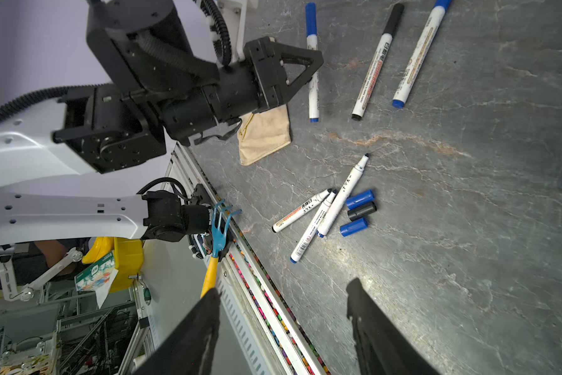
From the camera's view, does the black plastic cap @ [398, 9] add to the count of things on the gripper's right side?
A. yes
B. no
A. yes
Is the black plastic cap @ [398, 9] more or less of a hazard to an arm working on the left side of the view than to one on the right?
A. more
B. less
B. less
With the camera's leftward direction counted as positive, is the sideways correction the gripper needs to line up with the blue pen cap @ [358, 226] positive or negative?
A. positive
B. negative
B. negative
